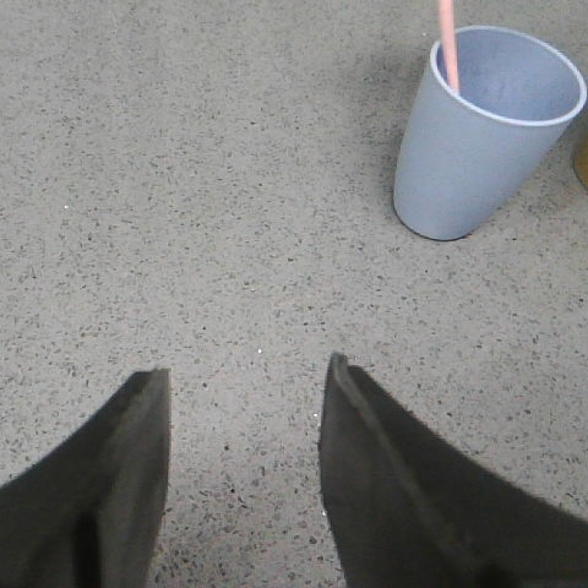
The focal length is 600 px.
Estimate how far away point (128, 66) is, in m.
0.440
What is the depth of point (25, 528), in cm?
6.6
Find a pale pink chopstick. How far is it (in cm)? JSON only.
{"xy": [442, 21], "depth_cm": 30.2}
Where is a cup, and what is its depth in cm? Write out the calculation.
Position in the image: (472, 146)
Endpoints: (419, 89), (528, 174)
Span in the image = √((528 − 419)² + (174 − 89)²) = 138 px
Physical span ≈ 7.1 cm
Depth = focal length × physical span / span in the image = 600 × 7.1 / 138 = 30.9 cm
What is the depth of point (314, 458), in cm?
28.5
